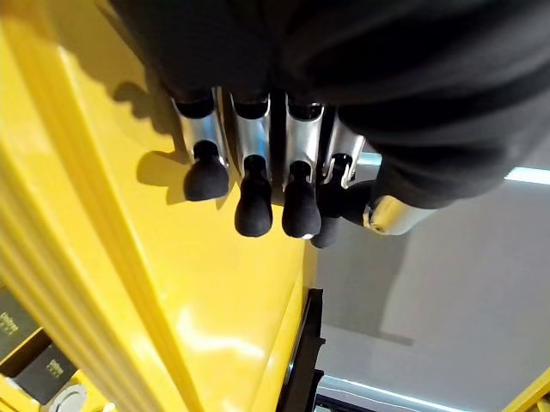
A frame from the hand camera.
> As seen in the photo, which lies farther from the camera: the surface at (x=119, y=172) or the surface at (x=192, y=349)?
surface at (x=192, y=349)
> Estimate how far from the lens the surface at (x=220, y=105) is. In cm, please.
11.3
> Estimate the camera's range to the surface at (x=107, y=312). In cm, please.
9.8
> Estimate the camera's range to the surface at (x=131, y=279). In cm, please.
10.4
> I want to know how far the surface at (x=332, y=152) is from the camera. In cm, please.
11.5
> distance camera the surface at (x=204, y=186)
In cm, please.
10.4
